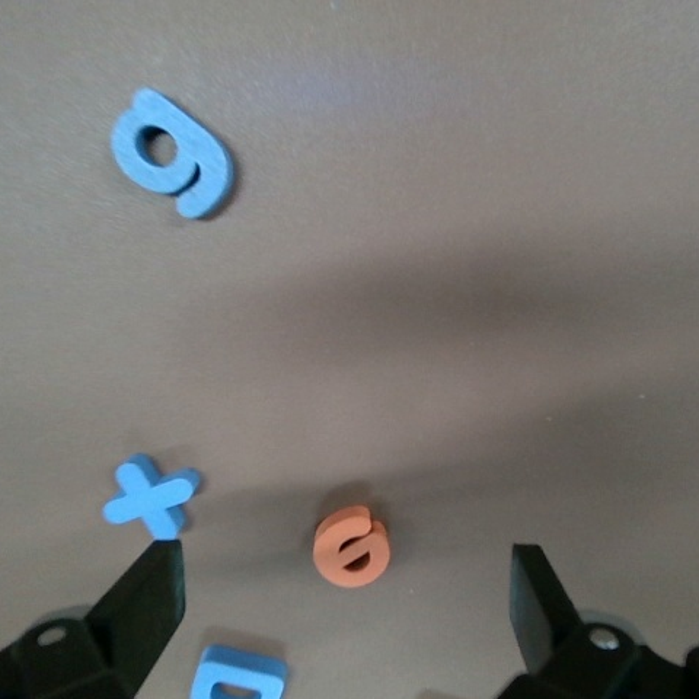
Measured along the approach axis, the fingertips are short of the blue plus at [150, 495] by 1.7 centimetres.
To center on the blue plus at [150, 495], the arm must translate left.
